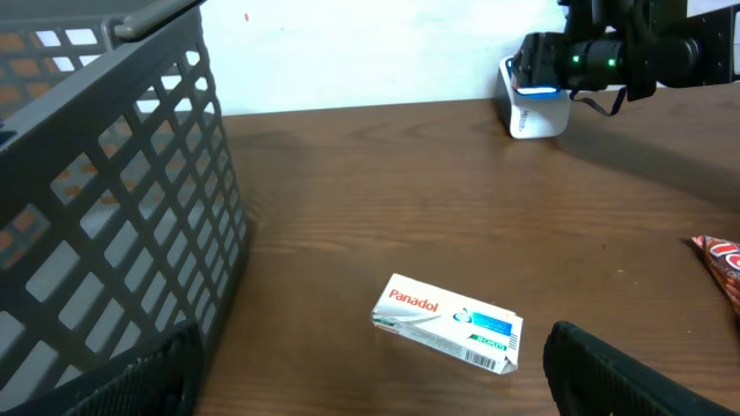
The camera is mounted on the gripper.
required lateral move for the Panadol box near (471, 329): right
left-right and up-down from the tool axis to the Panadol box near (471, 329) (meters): right: 0.085, then down: 0.167
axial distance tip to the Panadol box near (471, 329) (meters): 0.177
